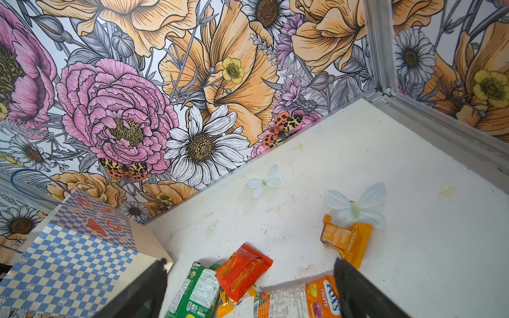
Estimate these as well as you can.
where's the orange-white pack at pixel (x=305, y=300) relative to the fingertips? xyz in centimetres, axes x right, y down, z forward (8.2, 13.0, 16.6)
